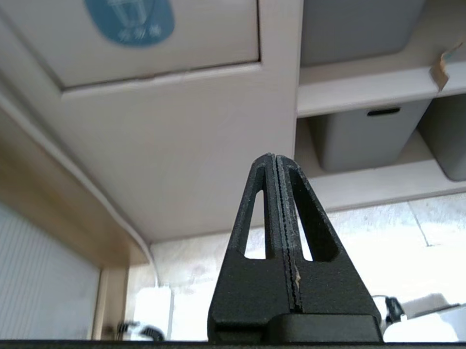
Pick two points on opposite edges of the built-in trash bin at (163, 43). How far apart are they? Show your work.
Physical size ≈ 30.0 cm
Opposite edges: (26, 43), (258, 43)
Apparent size = 258 − 26 = 232 px
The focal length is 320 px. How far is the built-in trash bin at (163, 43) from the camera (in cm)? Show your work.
Distance from the camera = focal length × physical size / apparent size = 320 × 30.0 / 232 = 41.4 cm
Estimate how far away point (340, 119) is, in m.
0.771
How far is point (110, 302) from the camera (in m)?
0.810
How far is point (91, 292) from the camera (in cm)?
75.2
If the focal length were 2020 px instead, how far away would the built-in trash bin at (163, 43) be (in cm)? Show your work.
Distance from the camera = focal length × physical size / apparent size = 2020 × 30.0 / 232 = 261.2 cm
